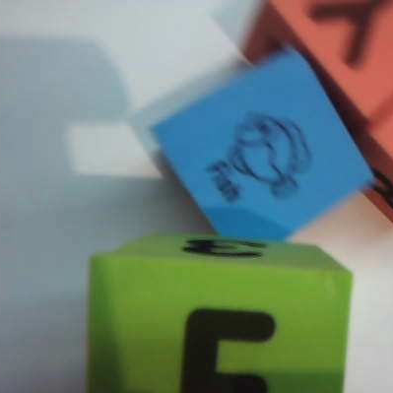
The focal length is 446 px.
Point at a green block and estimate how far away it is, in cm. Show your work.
Location: (218, 364)
Edge pixels: (88, 352), (346, 358)
Apparent size = sqrt((346 - 88)^2 + (358 - 352)^2) = 258 px
Physical size: about 4.6 cm
Distance from the camera = focal length * physical size / apparent size = 446 * 4.6 / 258 = 8.0 cm
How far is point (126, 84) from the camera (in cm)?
17.2
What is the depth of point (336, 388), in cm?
8.3
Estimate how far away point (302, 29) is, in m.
0.131
